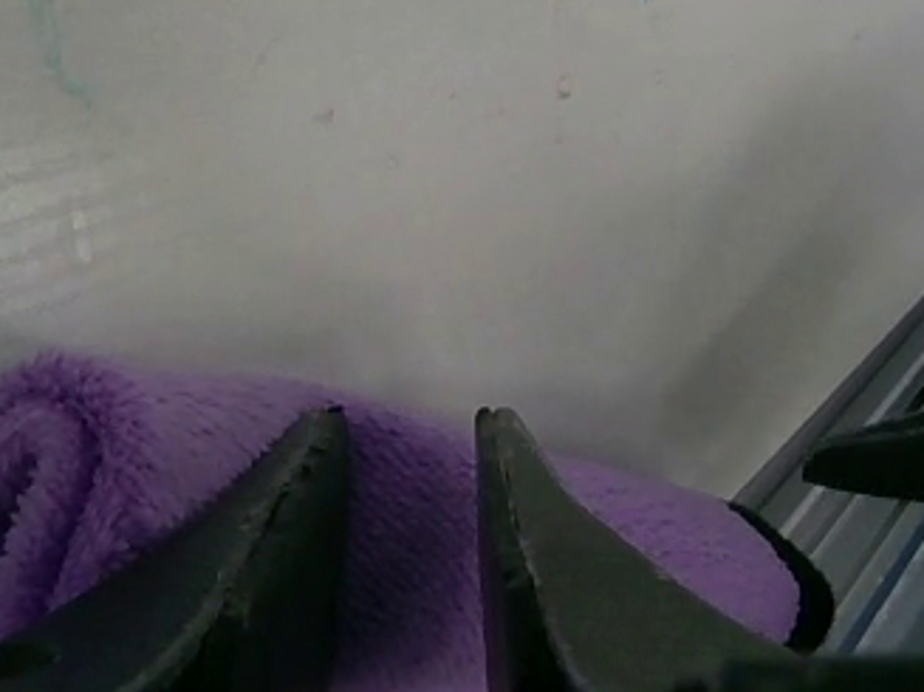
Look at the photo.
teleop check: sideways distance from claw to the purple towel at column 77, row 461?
Left 0.034 meters
